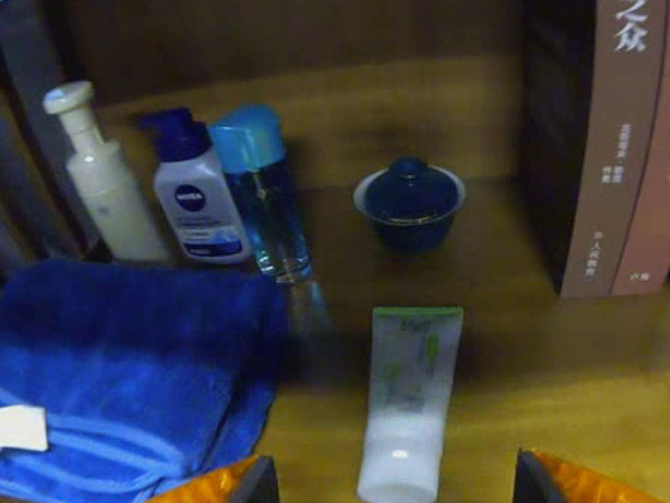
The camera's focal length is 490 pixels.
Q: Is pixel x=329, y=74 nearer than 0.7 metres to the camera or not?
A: yep
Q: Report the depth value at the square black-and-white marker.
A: not in this picture
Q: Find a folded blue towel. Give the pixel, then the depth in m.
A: x=115, y=382, 0.216 metres
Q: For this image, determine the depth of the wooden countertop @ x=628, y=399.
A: approximately 0.219 metres
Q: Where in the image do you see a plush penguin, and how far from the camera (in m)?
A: plush penguin not found
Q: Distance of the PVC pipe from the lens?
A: PVC pipe not found
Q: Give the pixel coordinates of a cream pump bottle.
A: x=101, y=178
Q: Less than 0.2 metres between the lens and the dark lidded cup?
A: nope
